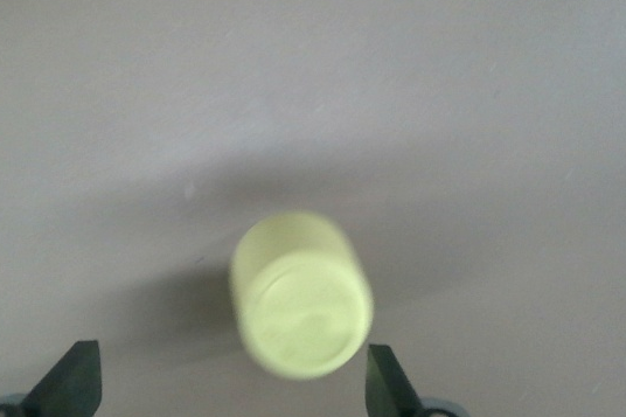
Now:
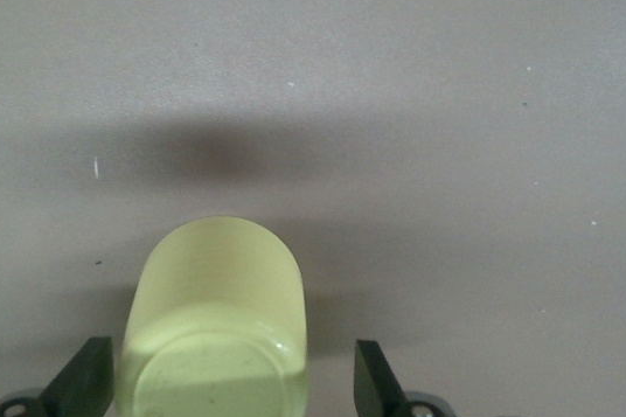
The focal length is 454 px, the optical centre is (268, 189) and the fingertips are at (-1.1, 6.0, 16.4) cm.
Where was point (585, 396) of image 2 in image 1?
[590, 321]
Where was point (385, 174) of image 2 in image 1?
[402, 168]
